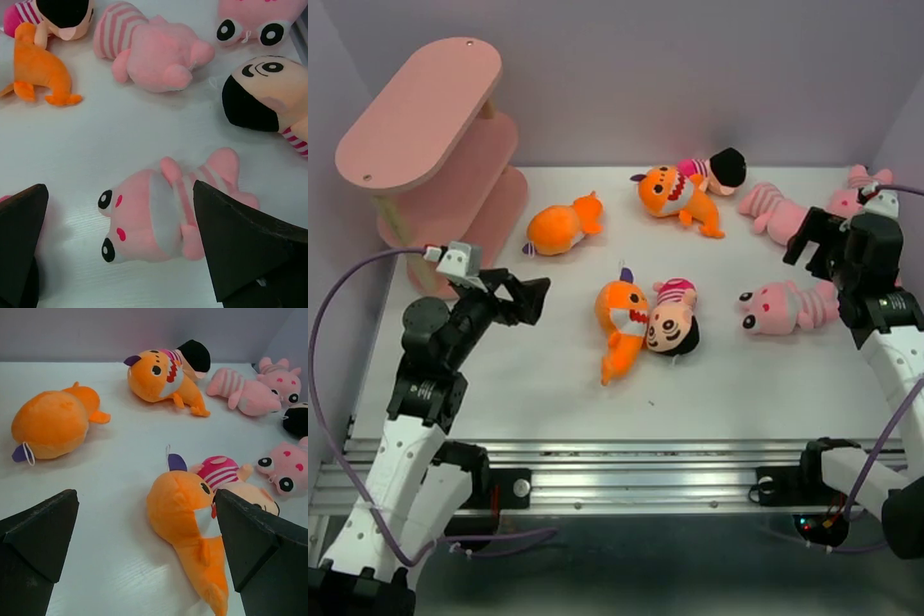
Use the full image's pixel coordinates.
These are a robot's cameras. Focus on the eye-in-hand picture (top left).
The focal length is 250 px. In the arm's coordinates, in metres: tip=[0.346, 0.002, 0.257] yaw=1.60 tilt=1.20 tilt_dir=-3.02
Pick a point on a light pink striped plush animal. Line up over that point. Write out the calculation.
Light pink striped plush animal: at (160, 217)
Spot straight below the gripper: (155, 212)
Offset right in the picture ≈ 0.006 m
Offset up in the picture ≈ -0.006 m
Picture right, in the arm's axes = (cos(yaw), sin(yaw)) = (cos(1.60), sin(1.60)) = (-0.029, 1.000)
Picture up, in the arm's axes = (-sin(yaw), cos(yaw)) = (-1.000, -0.029)
Move = offset right × picture right + offset up × picture up = 0.006 × (-0.029, 1.000) + (-0.006) × (-1.000, -0.029) = (0.006, 0.006) m
Target = tip + move = (0.346, 0.002) + (0.006, 0.006) = (0.352, 0.008) m
Distance to move = √(0.006² + 0.006²) = 0.008 m
Lined up already (within 0.02 m)? 0.008 < 0.02, so yes
